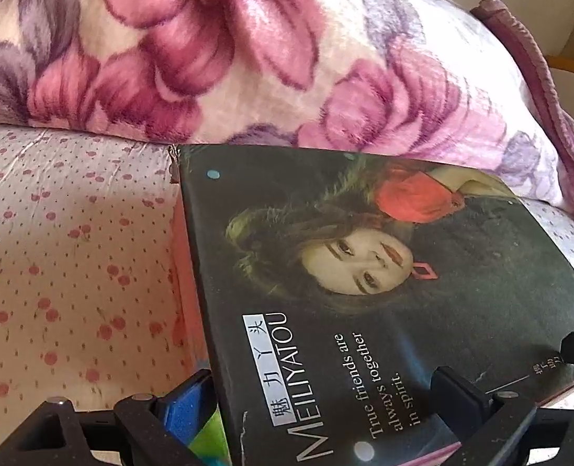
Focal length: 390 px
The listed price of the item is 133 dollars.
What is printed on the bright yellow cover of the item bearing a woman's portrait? The cover is not bright yellow but dark, nearly black, and it bears pale lettering along with the portrait.
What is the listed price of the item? The listed price of the item is 133 dollars.
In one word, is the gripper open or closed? Open
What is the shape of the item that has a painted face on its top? A flat rectangular shape
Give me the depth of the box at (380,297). 16.7 cm
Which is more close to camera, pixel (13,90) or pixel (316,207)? pixel (316,207)
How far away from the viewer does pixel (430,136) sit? 59.5 cm
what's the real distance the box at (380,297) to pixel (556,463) 11.7 cm
